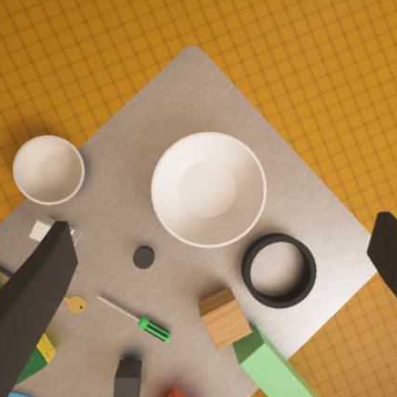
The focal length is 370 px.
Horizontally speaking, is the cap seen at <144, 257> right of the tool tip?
Nope
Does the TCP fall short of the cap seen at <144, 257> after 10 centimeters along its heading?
Yep
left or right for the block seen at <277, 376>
Right
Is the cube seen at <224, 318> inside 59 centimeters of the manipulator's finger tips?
Yep
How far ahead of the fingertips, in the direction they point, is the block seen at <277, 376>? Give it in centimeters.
14.6 centimeters
